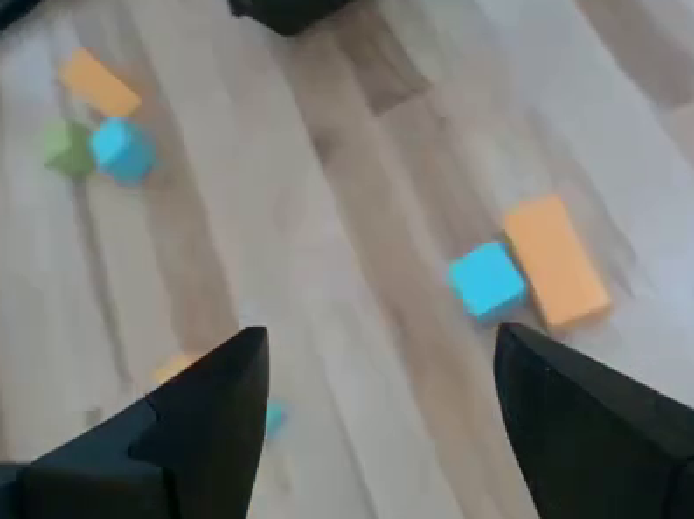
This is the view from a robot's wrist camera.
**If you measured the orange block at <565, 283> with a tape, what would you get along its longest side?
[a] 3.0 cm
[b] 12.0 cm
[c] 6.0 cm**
c

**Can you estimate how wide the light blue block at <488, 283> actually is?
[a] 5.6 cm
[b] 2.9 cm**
b

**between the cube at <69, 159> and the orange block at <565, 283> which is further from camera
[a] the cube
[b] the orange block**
a

